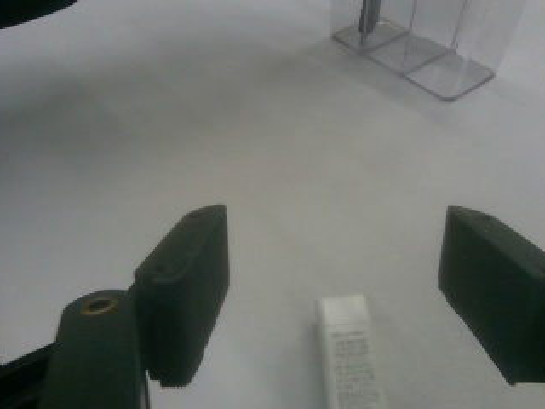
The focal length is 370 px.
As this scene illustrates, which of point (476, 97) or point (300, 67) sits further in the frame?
point (300, 67)

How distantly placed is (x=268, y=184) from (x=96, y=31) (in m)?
0.25

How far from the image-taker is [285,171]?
0.22m

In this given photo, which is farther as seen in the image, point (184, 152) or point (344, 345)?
point (184, 152)

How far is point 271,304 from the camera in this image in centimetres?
16.5

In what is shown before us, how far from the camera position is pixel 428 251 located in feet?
0.57

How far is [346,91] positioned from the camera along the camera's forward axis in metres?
0.26

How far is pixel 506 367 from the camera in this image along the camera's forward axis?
70mm

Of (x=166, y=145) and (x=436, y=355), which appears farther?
(x=166, y=145)

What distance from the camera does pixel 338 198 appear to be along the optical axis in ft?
0.66

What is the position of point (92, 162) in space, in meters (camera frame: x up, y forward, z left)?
(0.026, 0.235, 0.110)

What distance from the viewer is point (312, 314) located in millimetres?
160

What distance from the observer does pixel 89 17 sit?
36.0 centimetres

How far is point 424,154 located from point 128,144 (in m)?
0.18

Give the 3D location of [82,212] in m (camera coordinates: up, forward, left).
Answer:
(-0.004, 0.210, 0.104)

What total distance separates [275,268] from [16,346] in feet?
0.38

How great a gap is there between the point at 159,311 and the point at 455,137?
0.701 ft

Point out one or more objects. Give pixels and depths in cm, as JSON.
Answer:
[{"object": "white eraser", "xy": [351, 350], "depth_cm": 12.7}]
